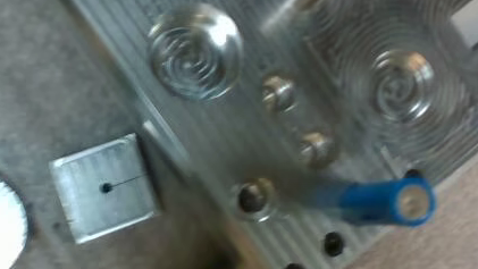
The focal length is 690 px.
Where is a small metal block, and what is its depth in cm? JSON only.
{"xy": [105, 187], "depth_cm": 31.0}
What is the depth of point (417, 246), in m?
0.366
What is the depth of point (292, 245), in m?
0.294
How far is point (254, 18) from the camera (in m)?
0.294
